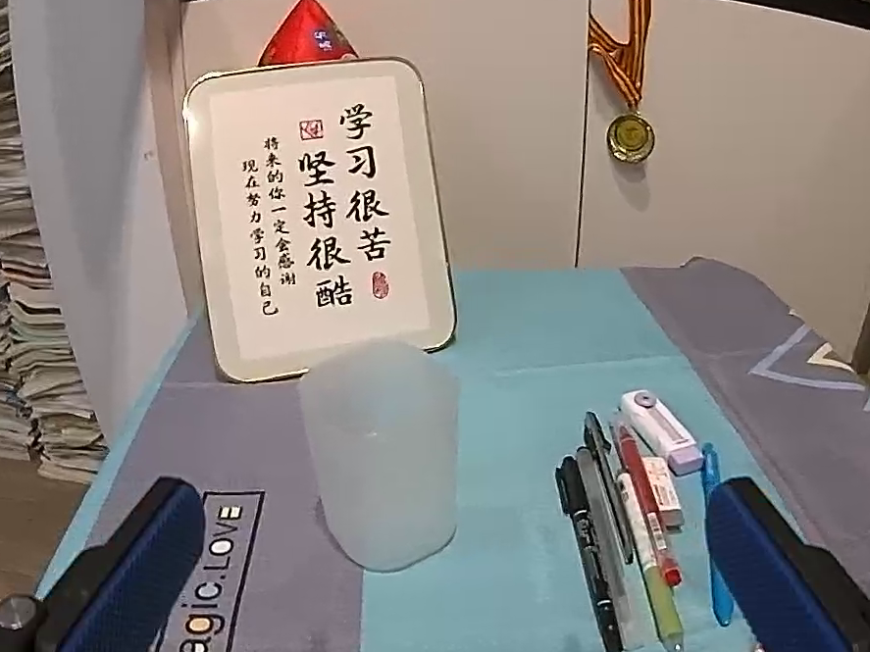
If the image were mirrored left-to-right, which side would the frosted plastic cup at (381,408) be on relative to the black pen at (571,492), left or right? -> right
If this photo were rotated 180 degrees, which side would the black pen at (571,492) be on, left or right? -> left
